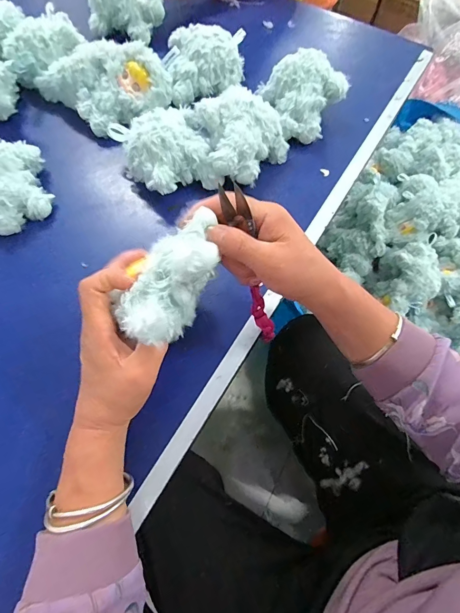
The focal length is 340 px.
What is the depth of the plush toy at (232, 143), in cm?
45.4
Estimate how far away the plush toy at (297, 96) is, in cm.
49.0
